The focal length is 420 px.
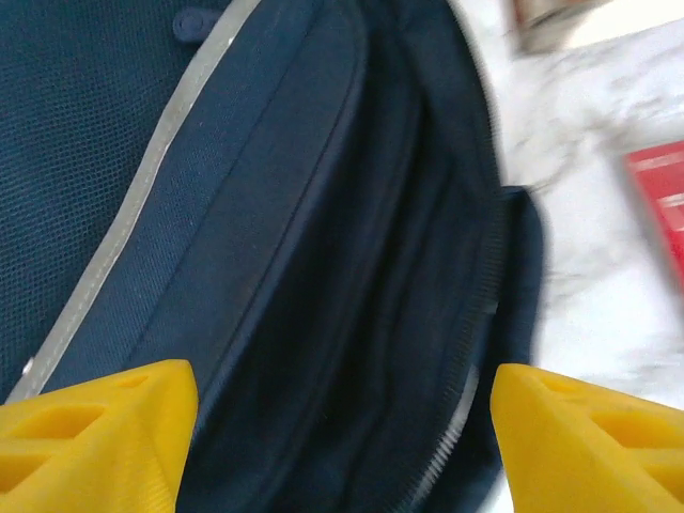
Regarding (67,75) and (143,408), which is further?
(67,75)

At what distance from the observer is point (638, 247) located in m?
0.210

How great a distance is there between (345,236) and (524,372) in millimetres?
72

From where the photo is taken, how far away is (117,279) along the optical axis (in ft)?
0.433

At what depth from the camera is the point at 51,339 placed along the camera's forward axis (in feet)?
0.431

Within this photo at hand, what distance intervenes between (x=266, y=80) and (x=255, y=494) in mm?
136

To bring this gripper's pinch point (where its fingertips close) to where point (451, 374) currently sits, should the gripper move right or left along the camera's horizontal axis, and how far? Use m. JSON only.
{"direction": "right", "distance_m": 0.032}

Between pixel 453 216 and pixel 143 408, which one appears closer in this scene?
pixel 143 408

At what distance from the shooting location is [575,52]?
23.7 cm

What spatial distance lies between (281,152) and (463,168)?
0.200ft

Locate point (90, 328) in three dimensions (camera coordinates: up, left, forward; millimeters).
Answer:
(-23, 79, 130)

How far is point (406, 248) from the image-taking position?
14.2 cm

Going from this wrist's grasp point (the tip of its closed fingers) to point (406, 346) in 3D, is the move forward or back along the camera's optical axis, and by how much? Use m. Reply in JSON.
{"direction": "forward", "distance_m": 0.039}

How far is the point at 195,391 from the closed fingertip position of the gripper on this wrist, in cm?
3.5

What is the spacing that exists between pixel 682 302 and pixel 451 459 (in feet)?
0.518

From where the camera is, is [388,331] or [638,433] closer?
[638,433]

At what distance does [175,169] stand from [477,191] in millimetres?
99

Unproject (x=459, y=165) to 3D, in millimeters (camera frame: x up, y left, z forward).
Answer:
(31, -40, 142)

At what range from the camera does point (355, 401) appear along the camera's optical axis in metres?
0.138

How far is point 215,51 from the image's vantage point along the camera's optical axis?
0.472ft

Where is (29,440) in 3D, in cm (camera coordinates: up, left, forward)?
(-2.7, 4.6, 6.1)

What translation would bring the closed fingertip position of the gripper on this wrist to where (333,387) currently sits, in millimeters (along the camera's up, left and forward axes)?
(-14, 3, 43)

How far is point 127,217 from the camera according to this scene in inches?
5.36

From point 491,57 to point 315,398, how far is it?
0.210m

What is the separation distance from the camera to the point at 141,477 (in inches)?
2.82
